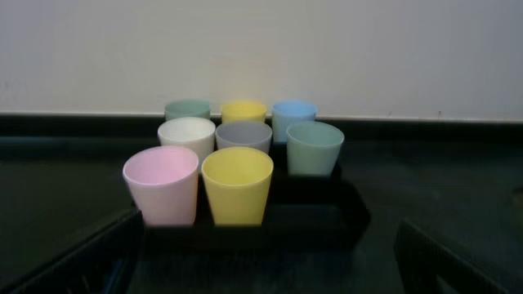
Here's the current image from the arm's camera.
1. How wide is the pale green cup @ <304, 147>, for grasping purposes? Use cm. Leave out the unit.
6.5
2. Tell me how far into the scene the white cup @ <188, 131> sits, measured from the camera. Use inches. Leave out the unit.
14.8
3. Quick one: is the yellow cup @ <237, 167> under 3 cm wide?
no
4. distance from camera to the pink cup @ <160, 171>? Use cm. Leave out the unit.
29.2
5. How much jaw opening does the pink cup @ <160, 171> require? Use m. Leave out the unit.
0.064
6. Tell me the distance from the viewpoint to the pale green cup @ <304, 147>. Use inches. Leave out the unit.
12.8
